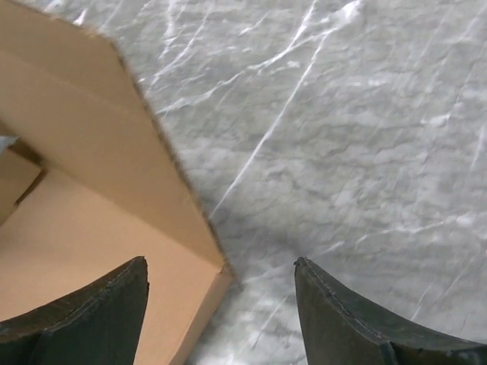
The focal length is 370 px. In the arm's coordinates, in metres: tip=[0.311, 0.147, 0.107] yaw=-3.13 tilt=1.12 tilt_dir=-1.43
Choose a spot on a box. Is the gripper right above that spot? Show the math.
Box: pixel (88, 193)
Going straight down, the gripper lands at: (267, 281)
Error right in the picture: about -0.140 m
Error up in the picture: about 0.071 m
Picture right, in the arm's axes = (cos(yaw), sin(yaw)) = (cos(-3.13), sin(-3.13)) = (-1.000, -0.012)
Picture up, in the arm's axes = (-sin(yaw), cos(yaw)) = (0.012, -1.000)
Move = error right * picture right + error up * picture up = -0.140 * (-1.000, -0.012) + 0.071 * (0.012, -1.000) = (0.141, -0.069) m
Goal = tip + move = (0.311, 0.147) + (0.141, -0.069) = (0.452, 0.078) m
Distance to move = sqrt(0.141^2 + (-0.069)^2) = 0.157 m
Lined up (within 0.02 m)? 0.157 >= 0.02, so no
